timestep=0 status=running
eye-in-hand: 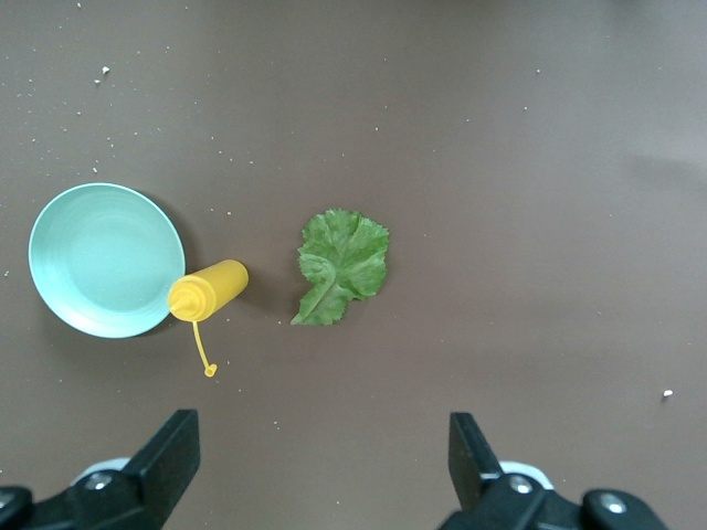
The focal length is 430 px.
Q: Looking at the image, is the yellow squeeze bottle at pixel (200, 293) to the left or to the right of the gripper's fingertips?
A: Left
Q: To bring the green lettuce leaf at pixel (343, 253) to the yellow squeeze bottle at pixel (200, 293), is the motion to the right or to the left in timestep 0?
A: Left
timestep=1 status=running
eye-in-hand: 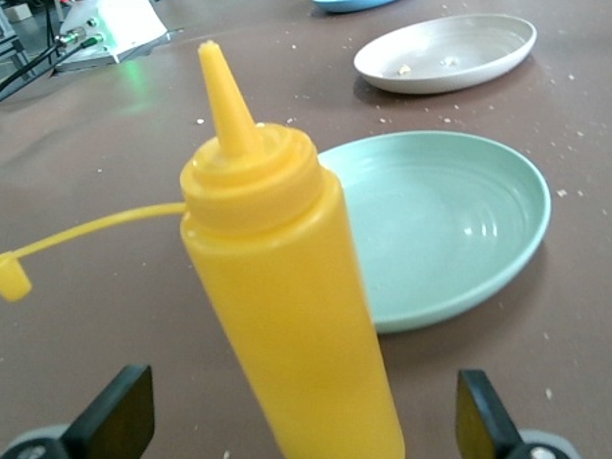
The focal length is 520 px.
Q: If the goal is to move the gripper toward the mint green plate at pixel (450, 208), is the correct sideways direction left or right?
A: Right
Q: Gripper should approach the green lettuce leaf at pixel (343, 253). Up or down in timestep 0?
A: Up
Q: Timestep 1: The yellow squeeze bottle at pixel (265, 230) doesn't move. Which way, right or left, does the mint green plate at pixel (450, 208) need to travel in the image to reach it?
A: Left
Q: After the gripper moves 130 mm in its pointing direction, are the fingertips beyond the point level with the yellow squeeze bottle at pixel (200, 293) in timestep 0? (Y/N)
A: N
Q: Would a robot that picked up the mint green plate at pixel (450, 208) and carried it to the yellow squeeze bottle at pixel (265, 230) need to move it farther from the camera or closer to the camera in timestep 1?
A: Closer
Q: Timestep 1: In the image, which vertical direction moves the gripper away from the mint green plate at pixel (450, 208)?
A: Down
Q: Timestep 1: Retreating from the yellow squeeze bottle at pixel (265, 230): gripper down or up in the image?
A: Down
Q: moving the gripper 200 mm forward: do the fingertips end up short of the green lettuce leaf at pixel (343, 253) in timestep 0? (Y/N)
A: Y
